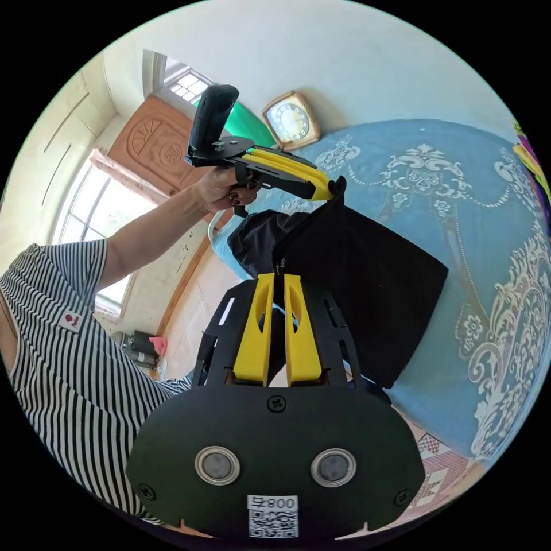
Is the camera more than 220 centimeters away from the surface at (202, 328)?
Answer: no
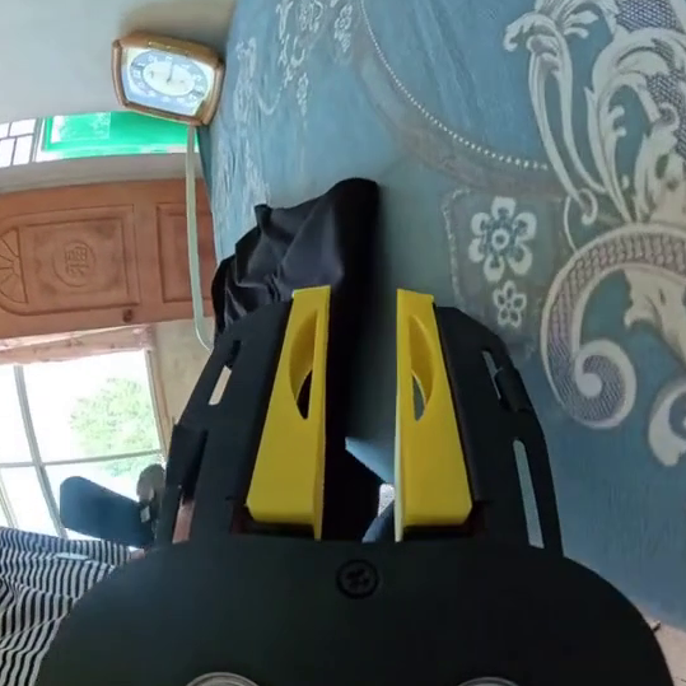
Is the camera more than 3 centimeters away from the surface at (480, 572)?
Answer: yes
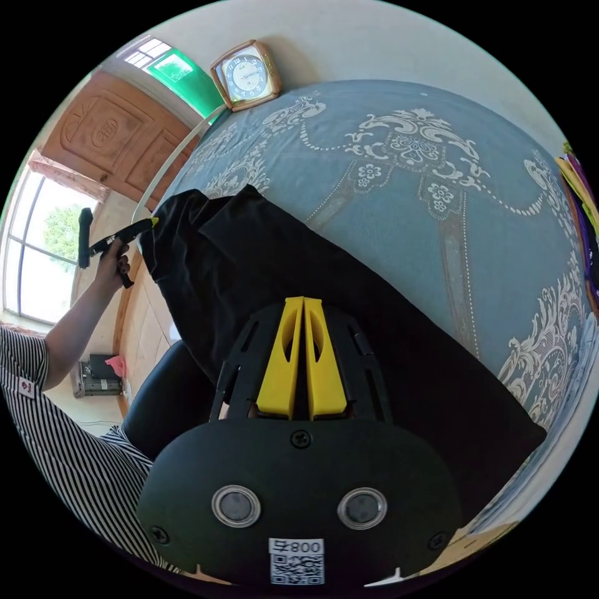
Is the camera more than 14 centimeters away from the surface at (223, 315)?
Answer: yes
